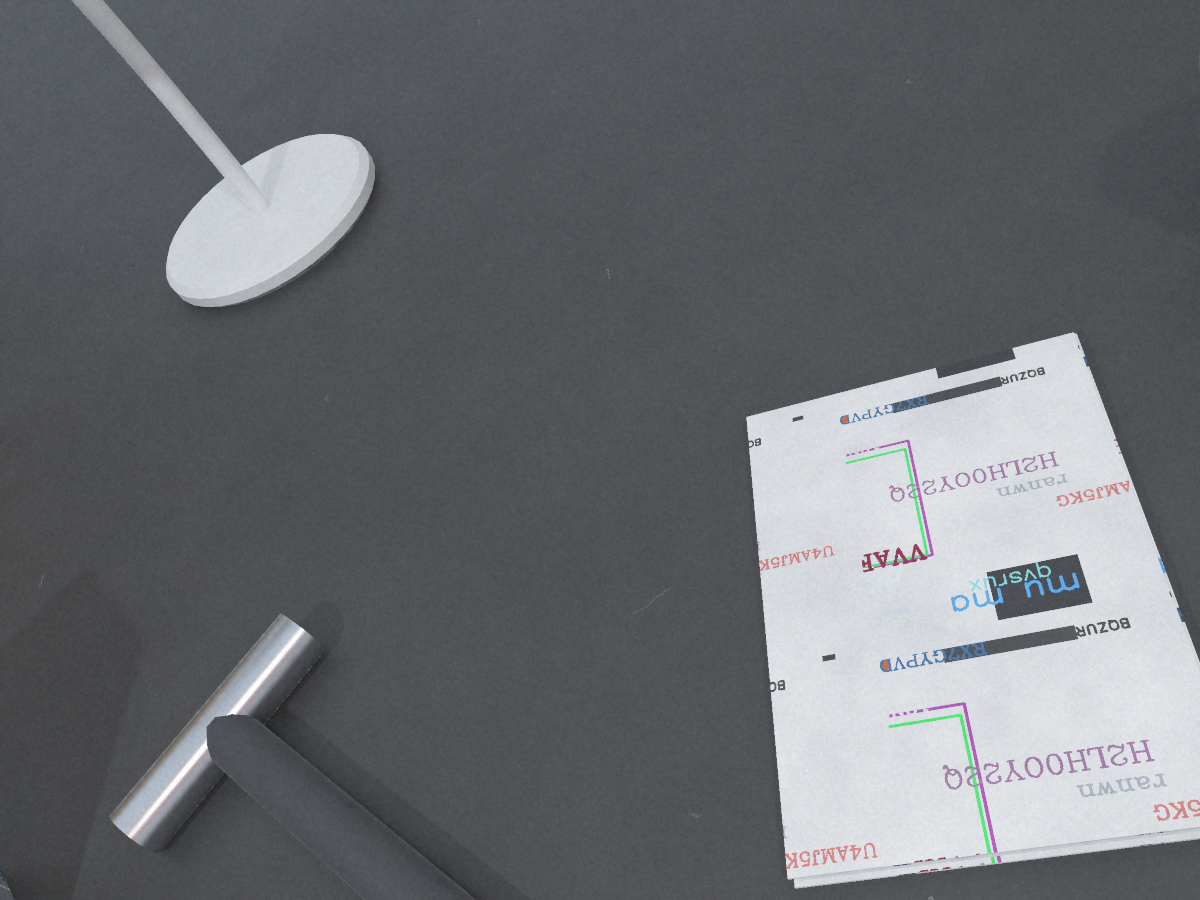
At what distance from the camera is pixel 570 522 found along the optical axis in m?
0.514

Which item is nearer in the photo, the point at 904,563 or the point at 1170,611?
the point at 1170,611

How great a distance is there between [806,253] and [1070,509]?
20.9 centimetres

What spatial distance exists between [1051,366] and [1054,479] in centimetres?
5.6

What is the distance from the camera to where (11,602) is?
650mm

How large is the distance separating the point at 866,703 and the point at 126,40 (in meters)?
0.592

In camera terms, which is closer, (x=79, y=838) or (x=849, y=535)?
(x=849, y=535)

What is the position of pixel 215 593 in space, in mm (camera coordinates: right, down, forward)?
(-200, 75, 583)

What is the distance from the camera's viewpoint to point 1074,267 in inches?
19.27

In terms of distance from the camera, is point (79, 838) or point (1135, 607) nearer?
point (1135, 607)

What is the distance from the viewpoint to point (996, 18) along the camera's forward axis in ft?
2.042

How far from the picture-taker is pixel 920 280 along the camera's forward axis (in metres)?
0.521

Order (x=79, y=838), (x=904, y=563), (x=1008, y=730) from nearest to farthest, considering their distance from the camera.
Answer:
(x=1008, y=730) < (x=904, y=563) < (x=79, y=838)

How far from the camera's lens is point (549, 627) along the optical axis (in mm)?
481

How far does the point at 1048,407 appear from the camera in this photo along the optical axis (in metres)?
0.438

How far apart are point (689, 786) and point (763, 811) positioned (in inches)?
1.19

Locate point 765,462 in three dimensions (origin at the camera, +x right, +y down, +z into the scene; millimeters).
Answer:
(71, 5, 478)

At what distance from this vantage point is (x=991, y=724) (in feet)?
1.214

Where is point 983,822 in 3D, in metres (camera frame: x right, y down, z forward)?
(0.121, 0.117, 0.352)

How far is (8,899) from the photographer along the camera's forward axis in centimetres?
50.1

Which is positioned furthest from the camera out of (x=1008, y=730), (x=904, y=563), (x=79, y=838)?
(x=79, y=838)

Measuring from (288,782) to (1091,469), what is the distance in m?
0.335

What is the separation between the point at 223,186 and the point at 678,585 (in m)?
0.553
